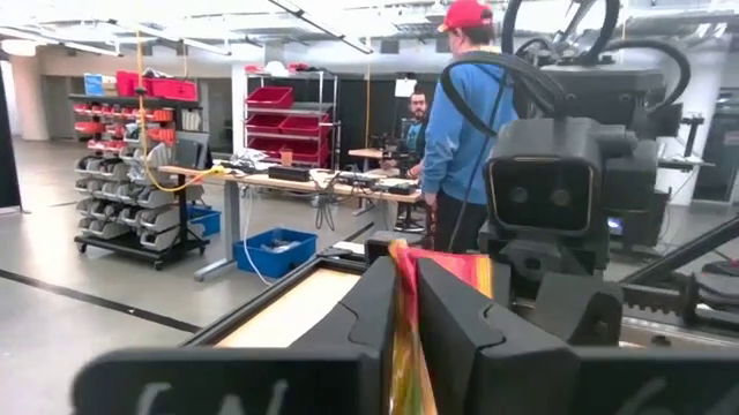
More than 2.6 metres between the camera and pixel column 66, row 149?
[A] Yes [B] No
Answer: [A] Yes
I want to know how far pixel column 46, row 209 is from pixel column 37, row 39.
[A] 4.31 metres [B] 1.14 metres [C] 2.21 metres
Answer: [C] 2.21 metres
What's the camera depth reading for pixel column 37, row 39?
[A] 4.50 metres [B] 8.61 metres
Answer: [A] 4.50 metres
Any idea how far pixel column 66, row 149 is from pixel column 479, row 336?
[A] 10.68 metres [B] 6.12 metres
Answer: [B] 6.12 metres
